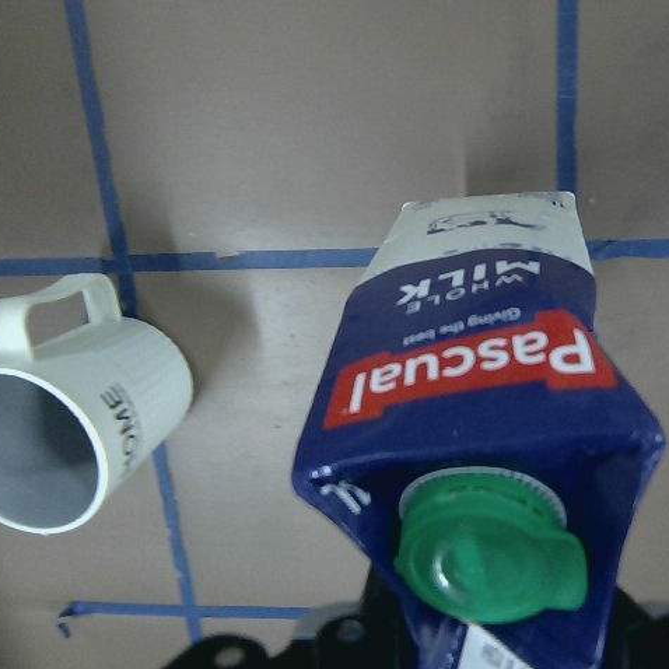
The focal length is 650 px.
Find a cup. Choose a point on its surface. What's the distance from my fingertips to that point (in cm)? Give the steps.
Where the fingertips would meet: at (477, 570), depth ≈ 16.0 cm
Cup: at (80, 405), depth ≈ 28.6 cm
Ahead = object depth − fingertip depth = 28.6 − 16.0 = 12.6 cm
Right of the fingertips ≈ -16.5 cm
Down from the fingertips ≈ -2.7 cm
Distance = √(ahead² + right² + down²) = √(12.6² + (-16.5)² + (-2.7)²) = 20.9 cm
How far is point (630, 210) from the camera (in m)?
0.332
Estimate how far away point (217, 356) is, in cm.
37.7
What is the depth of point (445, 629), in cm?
12.6
